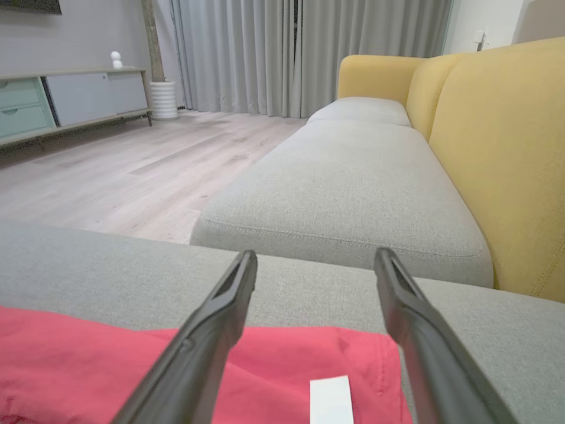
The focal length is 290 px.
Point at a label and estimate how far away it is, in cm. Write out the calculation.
Pixel: (331, 400)
Opposite edges: (310, 399), (351, 399)
Size in the image = 351 − 310 = 41 px
Physical size ≈ 2.5 cm
Depth = focal length × physical size / size in the image = 290 × 2.5 / 41 = 17.7 cm
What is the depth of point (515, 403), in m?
0.21
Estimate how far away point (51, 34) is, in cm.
201.7
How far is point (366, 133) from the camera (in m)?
1.06
